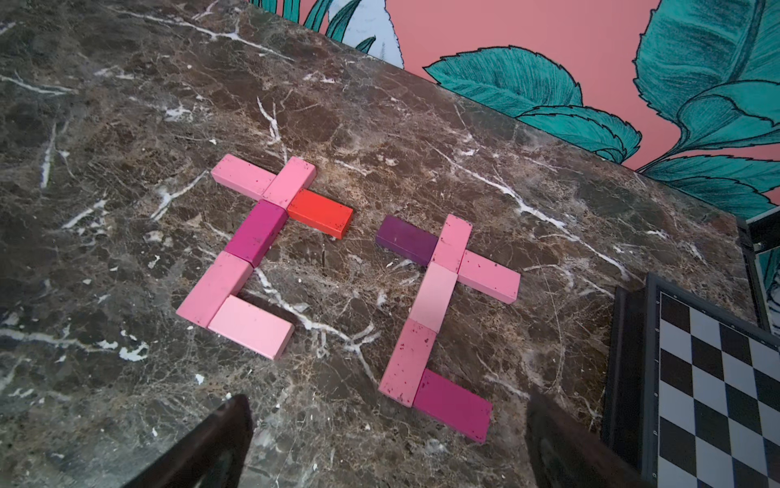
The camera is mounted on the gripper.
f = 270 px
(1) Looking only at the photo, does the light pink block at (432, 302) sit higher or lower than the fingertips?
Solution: higher
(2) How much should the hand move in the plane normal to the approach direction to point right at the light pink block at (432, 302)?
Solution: 4.1cm to the right / 6.7cm down
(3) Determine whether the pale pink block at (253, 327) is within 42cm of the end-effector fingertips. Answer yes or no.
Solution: yes
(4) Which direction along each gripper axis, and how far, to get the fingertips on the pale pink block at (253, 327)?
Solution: 11.2cm to the left / 6.7cm down / 11.3cm forward
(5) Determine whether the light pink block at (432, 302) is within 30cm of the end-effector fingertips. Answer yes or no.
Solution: yes
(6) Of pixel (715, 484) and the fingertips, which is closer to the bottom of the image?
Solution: pixel (715, 484)
